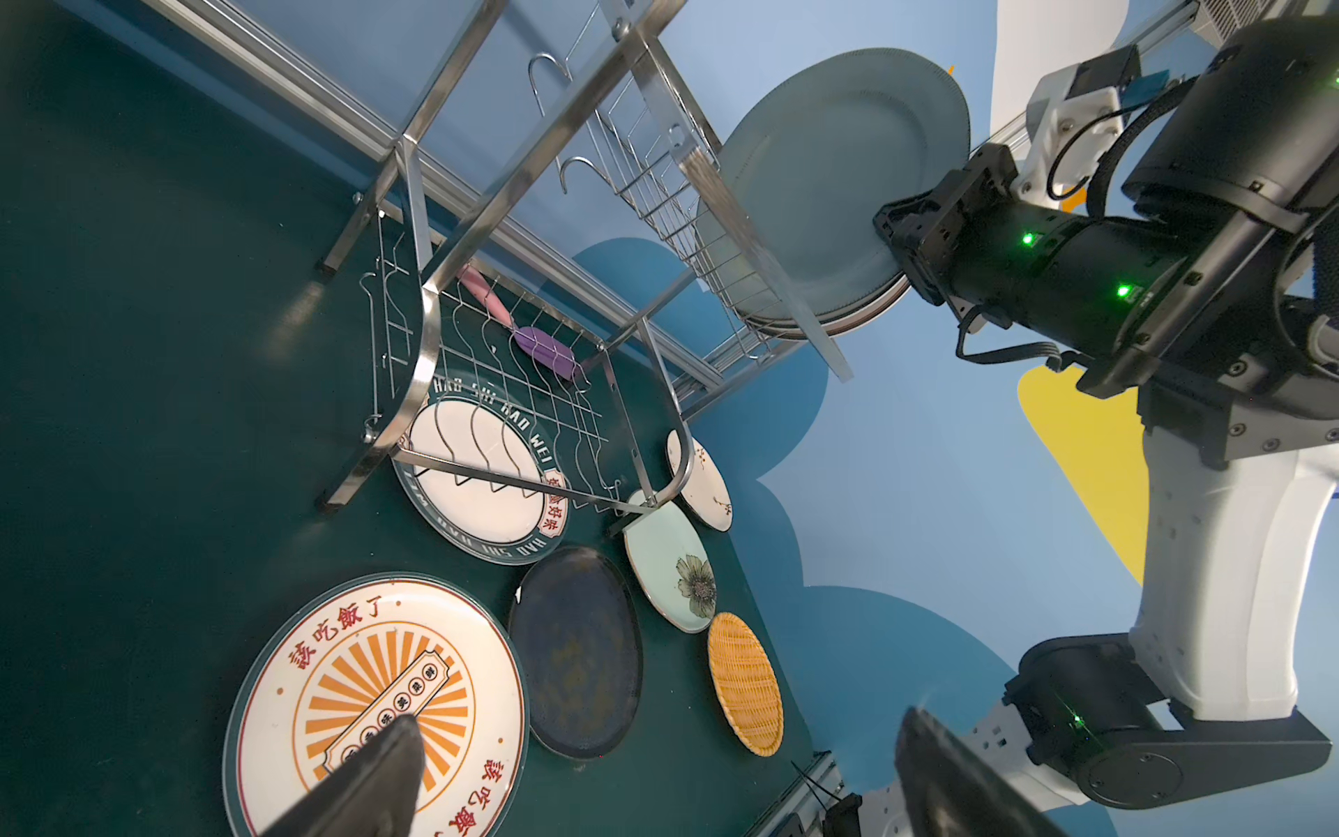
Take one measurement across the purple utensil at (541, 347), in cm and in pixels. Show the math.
Physical size ≈ 9.4 cm
Edge pixels: (515, 330), (576, 370)
Size in the image = √((576 - 515)² + (370 - 330)²) = 73 px
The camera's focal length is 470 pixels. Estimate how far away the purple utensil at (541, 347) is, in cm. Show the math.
Distance from the camera = focal length × physical size / size in the image = 470 × 9.4 / 73 = 60.5 cm
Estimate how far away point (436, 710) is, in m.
0.325
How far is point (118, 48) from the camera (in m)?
0.371
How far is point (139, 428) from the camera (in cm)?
27.4
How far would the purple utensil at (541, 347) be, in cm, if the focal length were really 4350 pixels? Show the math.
Distance from the camera = focal length × physical size / size in the image = 4350 × 9.4 / 73 = 560.1 cm
